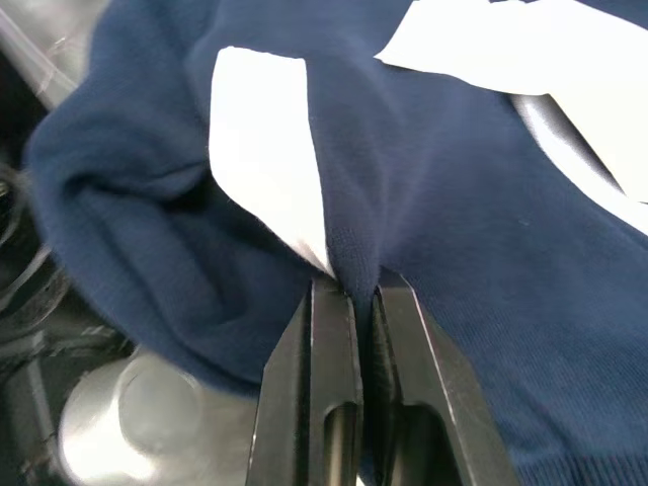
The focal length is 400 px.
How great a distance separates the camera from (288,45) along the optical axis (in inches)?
5.21

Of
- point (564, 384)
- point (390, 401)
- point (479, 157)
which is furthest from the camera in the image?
point (479, 157)

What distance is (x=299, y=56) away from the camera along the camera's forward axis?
0.130 m

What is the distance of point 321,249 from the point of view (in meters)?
0.085

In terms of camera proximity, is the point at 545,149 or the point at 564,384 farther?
the point at 545,149

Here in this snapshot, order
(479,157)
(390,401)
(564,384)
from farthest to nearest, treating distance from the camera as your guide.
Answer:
(479,157)
(564,384)
(390,401)

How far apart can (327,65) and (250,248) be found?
0.069 metres

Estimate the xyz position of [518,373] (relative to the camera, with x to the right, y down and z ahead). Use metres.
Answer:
(0.047, 0.031, 0.093)

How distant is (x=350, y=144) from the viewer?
105 millimetres

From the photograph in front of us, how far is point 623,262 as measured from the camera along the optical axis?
0.358ft

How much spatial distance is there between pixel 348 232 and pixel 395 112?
0.195 feet

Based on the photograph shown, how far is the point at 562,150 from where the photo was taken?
133 mm

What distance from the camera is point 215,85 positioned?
0.361 feet

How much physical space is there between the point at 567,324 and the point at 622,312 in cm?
1.5

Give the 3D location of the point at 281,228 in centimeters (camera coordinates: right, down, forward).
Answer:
(-0.8, -0.3, 9.0)

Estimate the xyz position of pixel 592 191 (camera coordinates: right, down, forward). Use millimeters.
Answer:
(87, -16, 125)

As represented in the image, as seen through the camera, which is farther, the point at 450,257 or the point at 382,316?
the point at 450,257

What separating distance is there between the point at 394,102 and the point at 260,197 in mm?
62

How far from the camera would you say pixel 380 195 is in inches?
3.84

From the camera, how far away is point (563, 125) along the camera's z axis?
0.454 feet

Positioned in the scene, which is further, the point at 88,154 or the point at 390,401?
the point at 88,154

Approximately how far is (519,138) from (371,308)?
0.095m
